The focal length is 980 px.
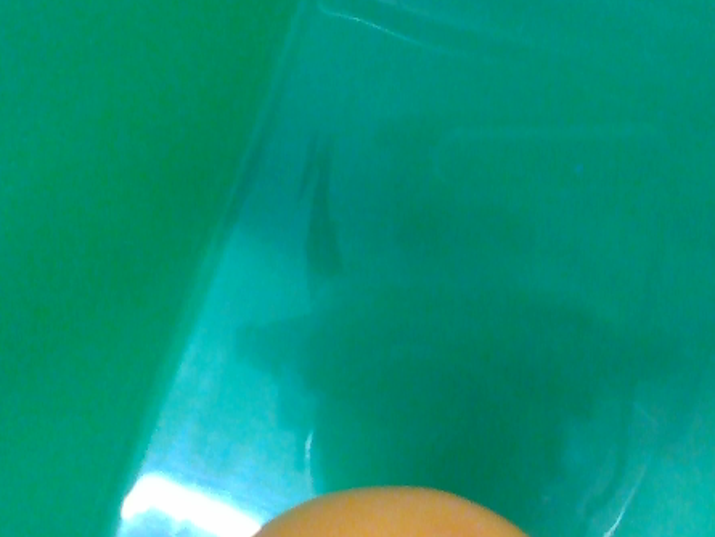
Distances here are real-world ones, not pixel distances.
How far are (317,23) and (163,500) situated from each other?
0.337ft

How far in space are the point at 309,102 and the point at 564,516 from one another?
0.322 feet

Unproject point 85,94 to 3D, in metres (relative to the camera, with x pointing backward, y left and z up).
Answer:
(-0.135, 0.037, 0.024)

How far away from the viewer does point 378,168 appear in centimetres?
19.5

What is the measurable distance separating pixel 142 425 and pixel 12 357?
0.060 meters

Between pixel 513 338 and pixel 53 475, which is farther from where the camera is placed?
pixel 513 338

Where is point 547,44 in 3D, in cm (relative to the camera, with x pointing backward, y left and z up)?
(-18.9, -3.7, 4.4)

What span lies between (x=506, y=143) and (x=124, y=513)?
0.358 ft

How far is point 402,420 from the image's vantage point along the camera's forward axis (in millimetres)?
201

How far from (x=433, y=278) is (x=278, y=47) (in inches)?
2.16

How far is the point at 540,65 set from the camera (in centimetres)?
18.9

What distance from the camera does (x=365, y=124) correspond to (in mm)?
194

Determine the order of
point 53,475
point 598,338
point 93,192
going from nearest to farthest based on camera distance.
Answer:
point 93,192 < point 53,475 < point 598,338

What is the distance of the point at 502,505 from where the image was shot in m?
0.201

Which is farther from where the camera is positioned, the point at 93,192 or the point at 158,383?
the point at 158,383

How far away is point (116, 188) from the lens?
154 millimetres

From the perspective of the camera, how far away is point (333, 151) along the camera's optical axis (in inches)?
7.70

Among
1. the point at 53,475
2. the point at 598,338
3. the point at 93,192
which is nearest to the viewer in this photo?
the point at 93,192

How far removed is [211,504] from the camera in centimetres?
20.7

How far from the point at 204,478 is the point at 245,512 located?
0.011 m

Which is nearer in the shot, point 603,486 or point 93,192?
point 93,192

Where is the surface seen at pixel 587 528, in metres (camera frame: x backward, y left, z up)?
(-0.200, -0.047, -0.052)

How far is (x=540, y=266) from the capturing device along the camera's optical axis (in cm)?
19.4
